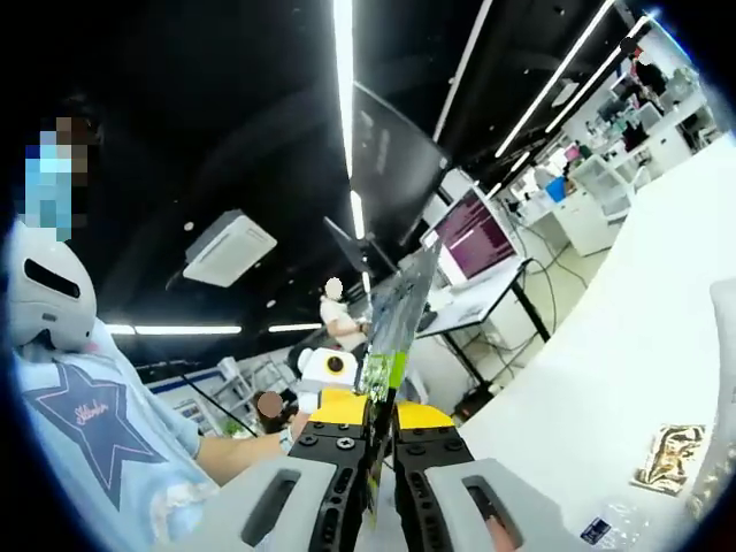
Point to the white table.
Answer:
(644, 334)

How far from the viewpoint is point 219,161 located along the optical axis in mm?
1533

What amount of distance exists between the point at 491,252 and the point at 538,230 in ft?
9.654

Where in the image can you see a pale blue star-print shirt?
(98, 431)

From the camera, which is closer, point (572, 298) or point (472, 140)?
point (572, 298)

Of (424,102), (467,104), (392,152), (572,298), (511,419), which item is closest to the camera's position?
(511,419)

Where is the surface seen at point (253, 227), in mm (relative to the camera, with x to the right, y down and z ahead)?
(-1348, -635, 2224)

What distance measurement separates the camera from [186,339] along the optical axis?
10.827 ft

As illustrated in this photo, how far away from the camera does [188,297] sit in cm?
261.3

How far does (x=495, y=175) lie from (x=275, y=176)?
4481 mm

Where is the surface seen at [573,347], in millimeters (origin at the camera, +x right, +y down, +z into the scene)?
(321, 101, 310)

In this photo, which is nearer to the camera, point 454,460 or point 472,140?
point 454,460

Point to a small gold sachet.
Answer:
(667, 458)

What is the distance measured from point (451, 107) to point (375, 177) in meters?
3.129

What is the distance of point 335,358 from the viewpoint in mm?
298

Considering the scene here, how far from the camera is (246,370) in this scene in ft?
14.657

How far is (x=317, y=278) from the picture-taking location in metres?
4.563

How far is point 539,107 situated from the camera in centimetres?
298.5

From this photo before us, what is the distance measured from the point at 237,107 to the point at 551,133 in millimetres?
5569

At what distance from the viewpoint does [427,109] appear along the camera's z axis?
8.448ft
